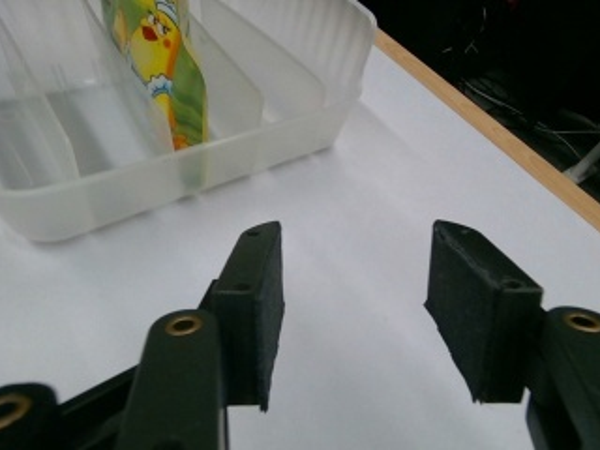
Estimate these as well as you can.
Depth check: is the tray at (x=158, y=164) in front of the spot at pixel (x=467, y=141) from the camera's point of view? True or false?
true
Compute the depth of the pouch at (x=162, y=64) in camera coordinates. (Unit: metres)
Maybe 0.203 metres.
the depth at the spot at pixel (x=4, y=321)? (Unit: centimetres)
19.3 centimetres from the camera.
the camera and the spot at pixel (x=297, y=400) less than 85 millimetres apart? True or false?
false
